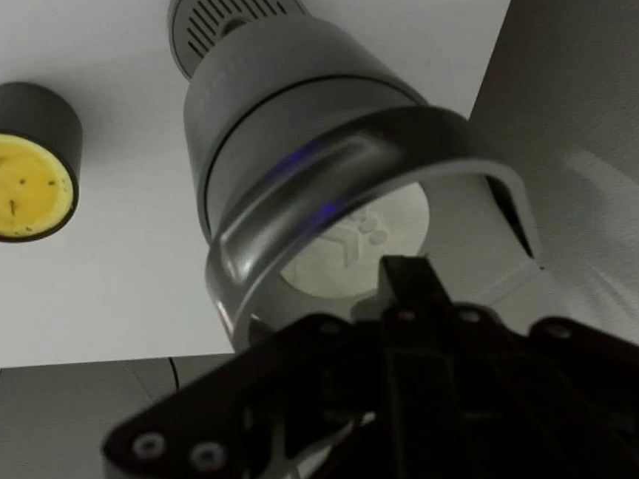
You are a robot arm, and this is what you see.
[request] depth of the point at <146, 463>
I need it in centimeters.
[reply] 8.1 cm
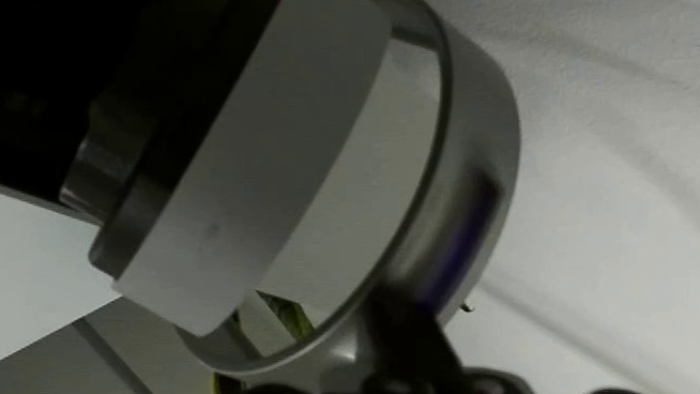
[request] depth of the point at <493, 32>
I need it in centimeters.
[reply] 73.2 cm
